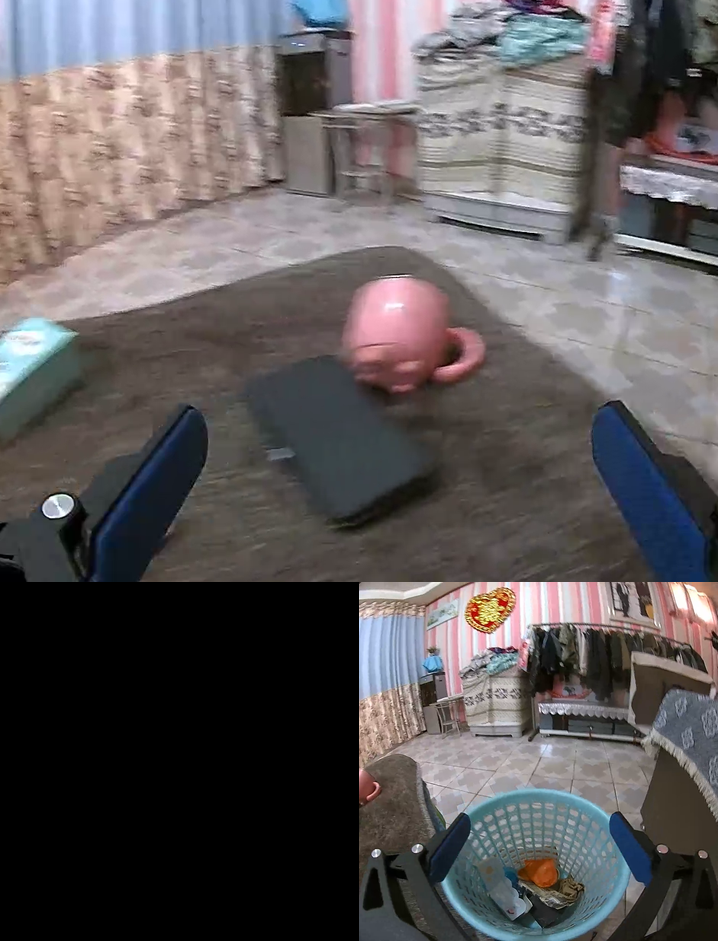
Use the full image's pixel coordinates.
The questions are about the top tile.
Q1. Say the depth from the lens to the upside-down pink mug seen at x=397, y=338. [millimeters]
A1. 341 mm

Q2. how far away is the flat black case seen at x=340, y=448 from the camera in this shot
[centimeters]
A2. 29.2 cm

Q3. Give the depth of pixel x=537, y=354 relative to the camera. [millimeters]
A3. 388 mm

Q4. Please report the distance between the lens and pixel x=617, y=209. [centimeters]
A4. 193.7 cm

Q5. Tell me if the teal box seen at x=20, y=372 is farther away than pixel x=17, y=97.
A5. no

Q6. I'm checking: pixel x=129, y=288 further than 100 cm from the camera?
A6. yes

